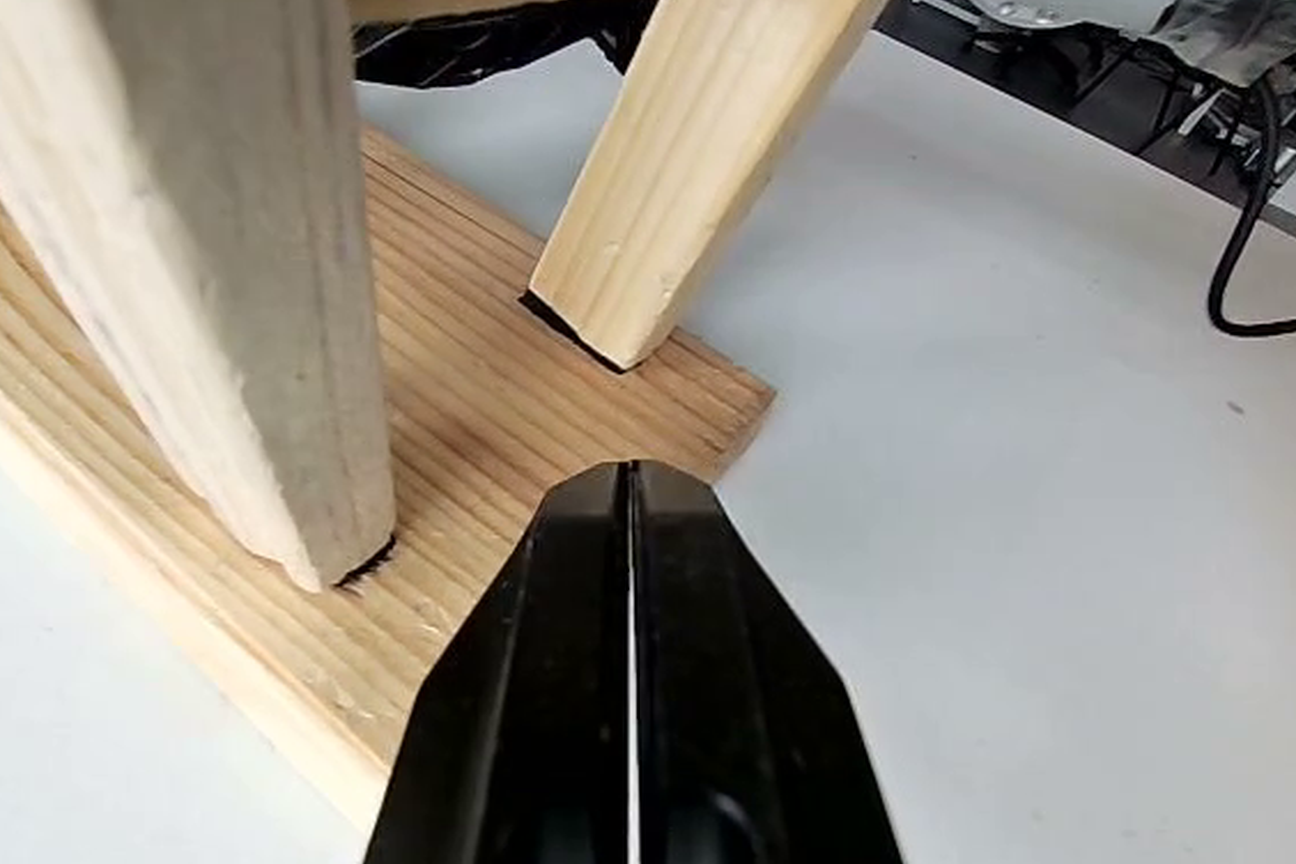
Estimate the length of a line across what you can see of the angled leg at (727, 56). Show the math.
Actual span ≈ 3.8 cm
Edges: (658, 10), (809, 110)
Span in the image = √((809 - 658)² + (110 - 10)²) = 181 px
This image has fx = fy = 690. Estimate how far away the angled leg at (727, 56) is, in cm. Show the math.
Distance from the camera = focal length × actual span / span in the image = 690 × 3.8 / 181 = 14.5 cm
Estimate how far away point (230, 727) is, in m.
0.13
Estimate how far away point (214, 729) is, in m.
0.13
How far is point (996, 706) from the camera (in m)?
0.17
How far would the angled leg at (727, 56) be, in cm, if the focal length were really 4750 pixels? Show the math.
Distance from the camera = focal length × actual span / span in the image = 4750 × 3.8 / 181 = 99.7 cm
